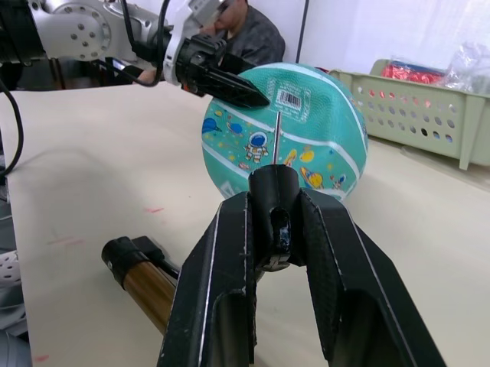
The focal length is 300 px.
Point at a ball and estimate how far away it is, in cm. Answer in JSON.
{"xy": [322, 131], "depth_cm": 26.2}
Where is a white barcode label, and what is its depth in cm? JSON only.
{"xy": [286, 99], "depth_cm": 28.9}
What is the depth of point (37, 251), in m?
0.274
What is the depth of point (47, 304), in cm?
23.0
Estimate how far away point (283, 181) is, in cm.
9.2
